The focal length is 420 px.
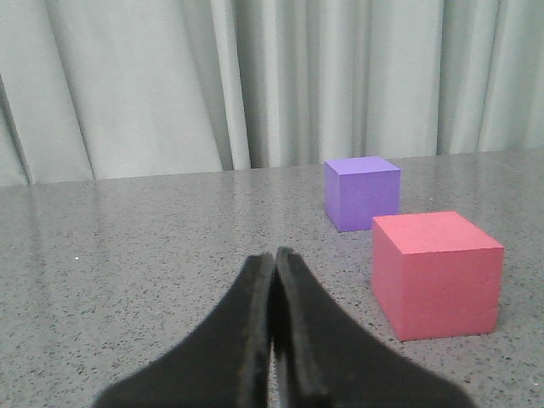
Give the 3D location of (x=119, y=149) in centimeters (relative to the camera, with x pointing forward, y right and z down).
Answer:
(64.1, -23.5, -5.5)

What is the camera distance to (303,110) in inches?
26.36

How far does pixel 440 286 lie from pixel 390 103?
472 millimetres

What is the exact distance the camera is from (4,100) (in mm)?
607

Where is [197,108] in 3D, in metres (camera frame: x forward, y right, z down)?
(0.629, -0.113, -0.116)

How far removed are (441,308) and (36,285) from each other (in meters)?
0.311

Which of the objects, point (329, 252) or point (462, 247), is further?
point (329, 252)

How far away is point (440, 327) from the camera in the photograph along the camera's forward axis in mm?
253

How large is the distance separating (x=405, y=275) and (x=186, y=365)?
202mm

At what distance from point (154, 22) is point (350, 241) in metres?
0.418

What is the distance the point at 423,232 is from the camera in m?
0.264

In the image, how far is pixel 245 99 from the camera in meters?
0.653

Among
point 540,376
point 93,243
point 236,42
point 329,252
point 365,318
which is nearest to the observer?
point 540,376

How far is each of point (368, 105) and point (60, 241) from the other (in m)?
0.489

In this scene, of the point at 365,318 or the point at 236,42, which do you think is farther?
the point at 236,42

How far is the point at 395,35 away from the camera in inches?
24.94

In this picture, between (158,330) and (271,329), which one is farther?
(158,330)

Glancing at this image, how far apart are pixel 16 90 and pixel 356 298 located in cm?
55.5

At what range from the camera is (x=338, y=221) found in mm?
411

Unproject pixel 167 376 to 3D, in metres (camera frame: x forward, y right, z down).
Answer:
(0.059, -0.015, 0.027)

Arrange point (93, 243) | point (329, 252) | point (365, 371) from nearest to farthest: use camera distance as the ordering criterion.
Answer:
point (365, 371), point (329, 252), point (93, 243)

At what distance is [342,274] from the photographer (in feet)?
1.094

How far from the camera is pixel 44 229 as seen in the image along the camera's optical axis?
18.19 inches
